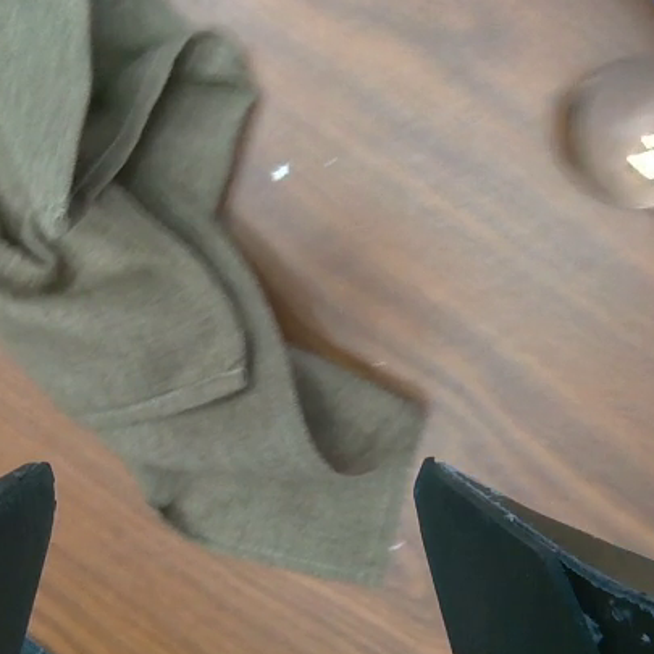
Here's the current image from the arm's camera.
From the hand's current position, the cloth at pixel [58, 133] is to the left.
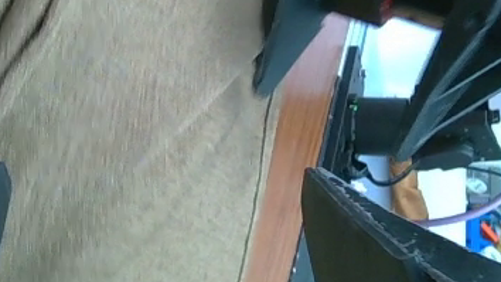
From the hand's current position, the cloth at pixel [99, 75] is to the left.
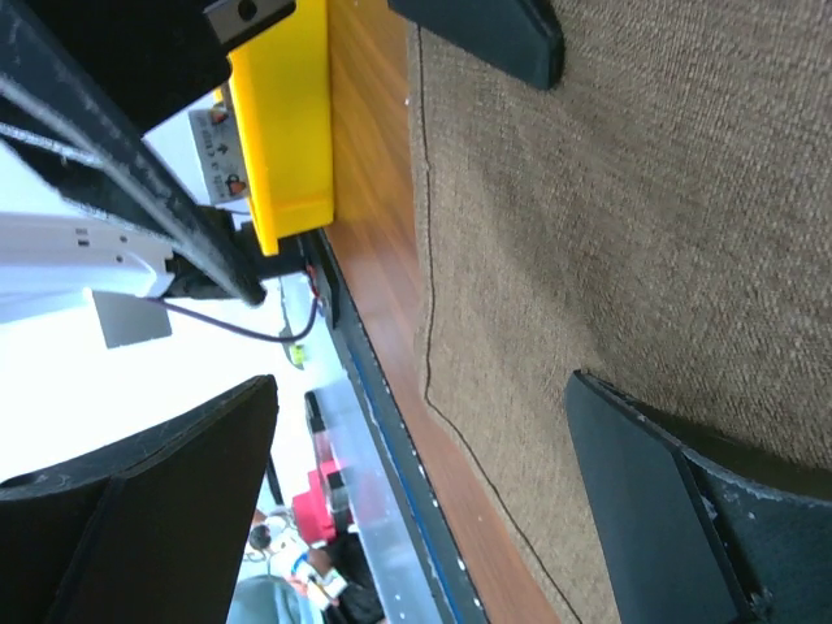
From the hand's current position, the cloth at pixel [625, 224] is to the right.
